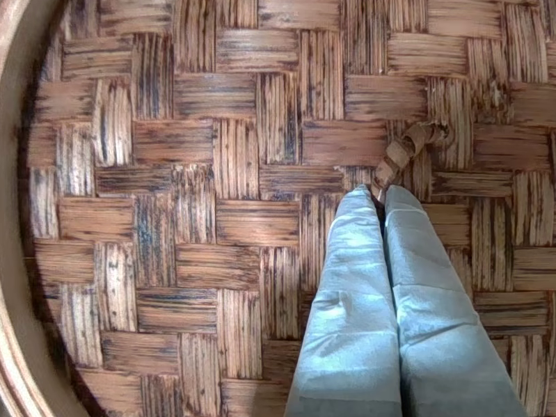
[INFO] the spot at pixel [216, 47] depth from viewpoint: 14.8 centimeters.
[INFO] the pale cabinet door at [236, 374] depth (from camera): Not visible.
